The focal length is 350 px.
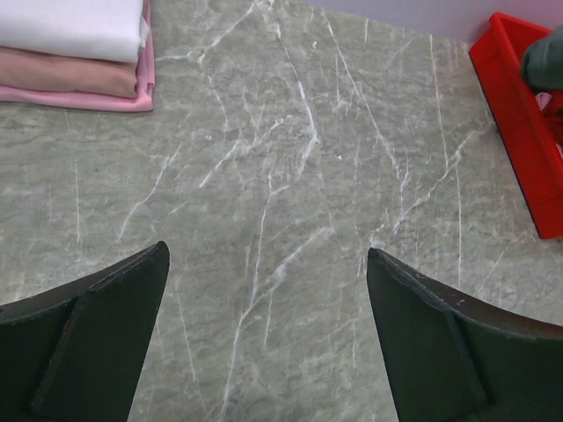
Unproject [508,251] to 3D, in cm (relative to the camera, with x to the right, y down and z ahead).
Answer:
(35.0, 5.8, 52.4)

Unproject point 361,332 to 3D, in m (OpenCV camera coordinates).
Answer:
(0.092, 0.136, 0.391)

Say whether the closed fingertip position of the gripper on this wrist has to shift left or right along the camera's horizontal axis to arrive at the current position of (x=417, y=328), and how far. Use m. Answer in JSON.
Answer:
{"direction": "right", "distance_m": 0.044}

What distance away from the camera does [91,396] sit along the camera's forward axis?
91 millimetres

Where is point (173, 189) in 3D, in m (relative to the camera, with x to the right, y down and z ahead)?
(-0.116, -0.026, 0.373)

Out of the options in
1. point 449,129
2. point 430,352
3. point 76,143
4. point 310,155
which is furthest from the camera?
point 449,129

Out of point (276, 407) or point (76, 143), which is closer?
point (276, 407)

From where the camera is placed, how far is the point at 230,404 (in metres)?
0.319

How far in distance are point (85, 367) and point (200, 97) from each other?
390mm

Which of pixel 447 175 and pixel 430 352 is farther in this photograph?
pixel 447 175

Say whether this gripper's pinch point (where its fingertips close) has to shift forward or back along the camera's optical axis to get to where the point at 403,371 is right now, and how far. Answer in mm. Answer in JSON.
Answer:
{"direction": "back", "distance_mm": 44}

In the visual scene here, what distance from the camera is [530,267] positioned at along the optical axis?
529 millimetres

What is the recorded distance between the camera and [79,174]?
0.345 m

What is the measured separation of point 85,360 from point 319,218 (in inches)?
13.89

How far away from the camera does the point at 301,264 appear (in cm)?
39.5

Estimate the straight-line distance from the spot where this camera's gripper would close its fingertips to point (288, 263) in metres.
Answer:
0.245

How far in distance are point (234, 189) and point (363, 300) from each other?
0.656 feet

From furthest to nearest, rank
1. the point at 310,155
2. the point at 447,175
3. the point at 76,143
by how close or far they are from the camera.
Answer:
the point at 447,175 > the point at 310,155 > the point at 76,143

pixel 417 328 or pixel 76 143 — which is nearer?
pixel 417 328

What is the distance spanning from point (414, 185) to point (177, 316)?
14.63 inches

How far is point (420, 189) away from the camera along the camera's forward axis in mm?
505

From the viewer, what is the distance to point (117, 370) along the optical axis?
0.105 metres

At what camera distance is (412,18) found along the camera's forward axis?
631 mm

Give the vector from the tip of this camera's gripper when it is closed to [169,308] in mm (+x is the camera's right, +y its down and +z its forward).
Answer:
(-101, 74, 181)

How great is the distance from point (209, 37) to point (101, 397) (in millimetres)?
476

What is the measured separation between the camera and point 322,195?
1.441 feet

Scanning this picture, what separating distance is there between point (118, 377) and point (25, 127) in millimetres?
343
